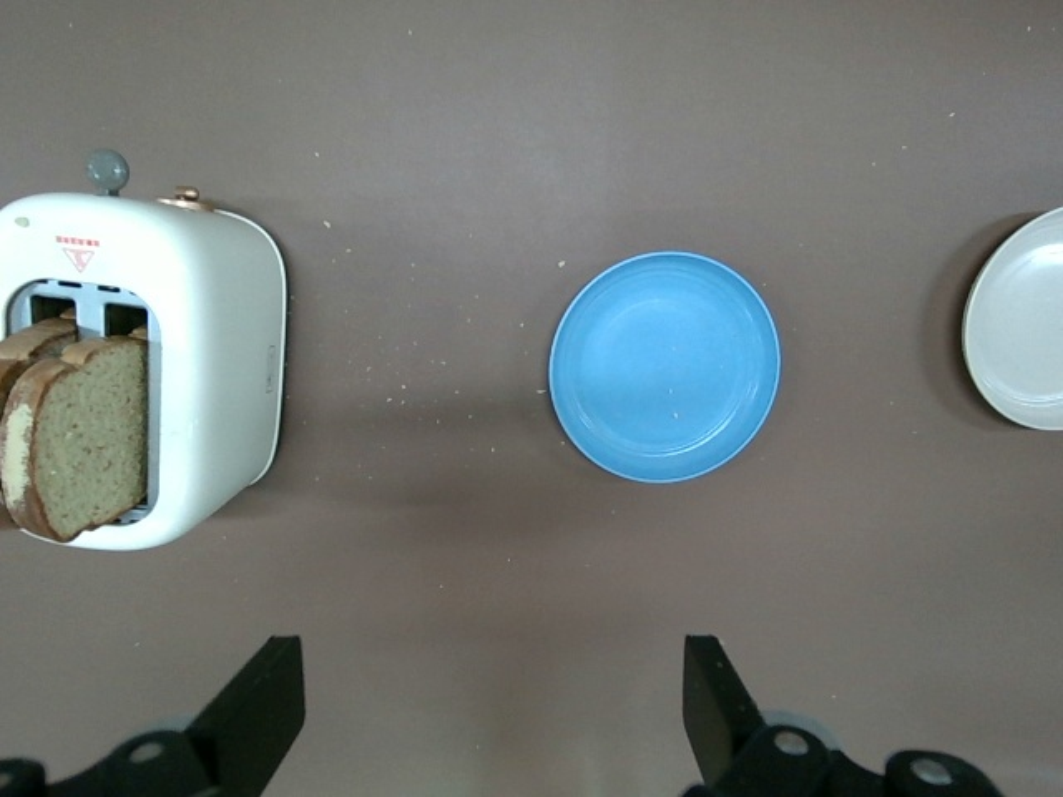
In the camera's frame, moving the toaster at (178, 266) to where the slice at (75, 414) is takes 0.037 metres to the left, 0.087 metres down and 0.034 metres back.
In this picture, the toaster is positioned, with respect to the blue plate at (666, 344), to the left.
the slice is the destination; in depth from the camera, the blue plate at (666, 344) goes closer
